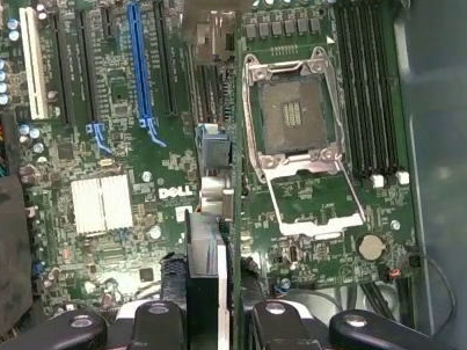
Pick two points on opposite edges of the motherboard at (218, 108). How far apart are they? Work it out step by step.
True size ≈ 31.0 cm
Opposite edges: (6, 138), (398, 84)
Size in pixels = √((398 - 6)² + (138 - 84)²) = 396 px
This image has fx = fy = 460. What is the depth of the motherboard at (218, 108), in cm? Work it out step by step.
Depth = focal length × true size / size in pixels = 460 × 31.0 / 396 = 36.0 cm
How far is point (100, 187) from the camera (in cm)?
35.3
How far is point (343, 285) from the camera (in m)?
0.368
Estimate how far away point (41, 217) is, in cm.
36.0
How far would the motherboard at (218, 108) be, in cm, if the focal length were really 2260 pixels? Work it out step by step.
Depth = focal length × true size / size in pixels = 2260 × 31.0 / 396 = 176.9 cm
